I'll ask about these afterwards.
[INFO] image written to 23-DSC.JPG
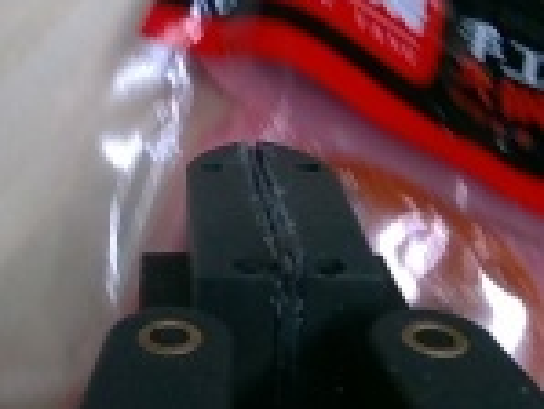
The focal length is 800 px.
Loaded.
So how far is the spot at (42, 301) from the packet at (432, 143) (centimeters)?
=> 7.7 cm
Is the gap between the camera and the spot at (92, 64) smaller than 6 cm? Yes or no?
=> No
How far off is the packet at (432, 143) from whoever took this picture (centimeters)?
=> 15.2 cm
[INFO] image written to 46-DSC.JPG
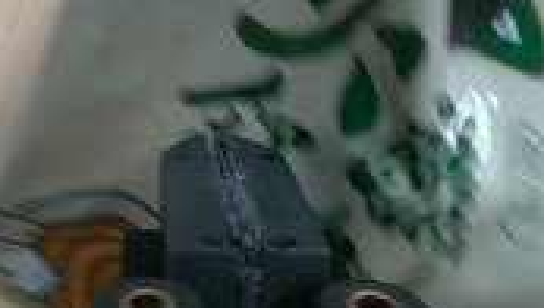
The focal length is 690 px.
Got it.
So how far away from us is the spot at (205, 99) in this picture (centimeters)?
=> 12.3 cm
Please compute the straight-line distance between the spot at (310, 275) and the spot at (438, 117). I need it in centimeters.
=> 5.3 cm
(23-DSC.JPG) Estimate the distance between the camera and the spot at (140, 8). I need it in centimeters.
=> 16.0 cm
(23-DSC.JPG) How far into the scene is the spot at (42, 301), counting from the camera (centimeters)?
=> 13.7 cm
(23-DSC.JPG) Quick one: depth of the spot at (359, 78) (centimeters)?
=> 14.8 cm
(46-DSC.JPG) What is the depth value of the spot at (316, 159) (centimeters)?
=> 12.0 cm
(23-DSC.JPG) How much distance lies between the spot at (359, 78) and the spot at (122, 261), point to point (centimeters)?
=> 5.5 cm
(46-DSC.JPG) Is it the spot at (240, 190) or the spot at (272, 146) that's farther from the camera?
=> The spot at (272, 146)
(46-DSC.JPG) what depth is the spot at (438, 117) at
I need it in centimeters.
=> 12.5 cm
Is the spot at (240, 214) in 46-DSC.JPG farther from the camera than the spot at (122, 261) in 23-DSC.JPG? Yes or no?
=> No
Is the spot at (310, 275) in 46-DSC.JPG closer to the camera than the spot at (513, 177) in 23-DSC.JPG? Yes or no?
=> Yes
